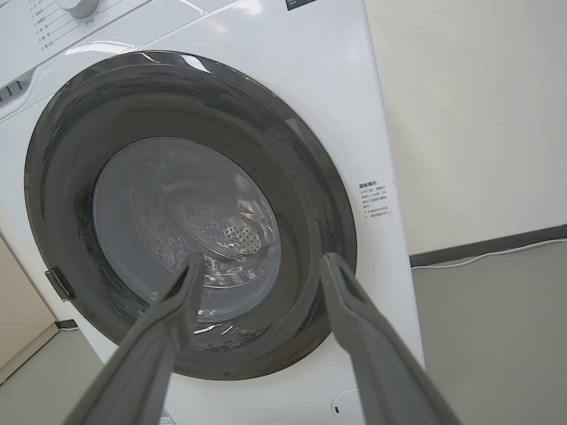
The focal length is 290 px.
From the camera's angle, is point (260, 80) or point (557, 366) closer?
point (260, 80)

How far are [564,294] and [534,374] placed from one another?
249mm

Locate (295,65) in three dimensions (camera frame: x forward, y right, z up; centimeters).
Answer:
(28.2, 1.1, 14.4)

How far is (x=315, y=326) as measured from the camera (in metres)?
0.36

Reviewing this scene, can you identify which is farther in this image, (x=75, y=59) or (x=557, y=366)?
(x=557, y=366)

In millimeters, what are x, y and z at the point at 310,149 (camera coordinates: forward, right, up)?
(293, 28, 63)

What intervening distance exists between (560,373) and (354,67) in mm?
647

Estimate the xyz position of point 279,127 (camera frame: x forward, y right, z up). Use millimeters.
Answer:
(289, -4, 84)

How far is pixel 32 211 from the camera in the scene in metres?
0.37

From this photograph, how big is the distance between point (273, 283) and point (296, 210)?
106 mm

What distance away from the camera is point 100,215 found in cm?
40.7

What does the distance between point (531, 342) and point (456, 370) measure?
0.16m

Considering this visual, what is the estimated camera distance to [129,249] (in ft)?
1.44

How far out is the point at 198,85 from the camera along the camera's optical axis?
28.5 cm

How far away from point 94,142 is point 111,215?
129 millimetres

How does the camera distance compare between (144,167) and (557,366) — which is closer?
(144,167)

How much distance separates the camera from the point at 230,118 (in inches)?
11.66

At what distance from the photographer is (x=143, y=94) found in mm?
291

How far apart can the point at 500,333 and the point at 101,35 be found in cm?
85.5

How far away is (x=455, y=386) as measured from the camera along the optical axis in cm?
55.8

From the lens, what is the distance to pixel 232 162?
34.2 centimetres
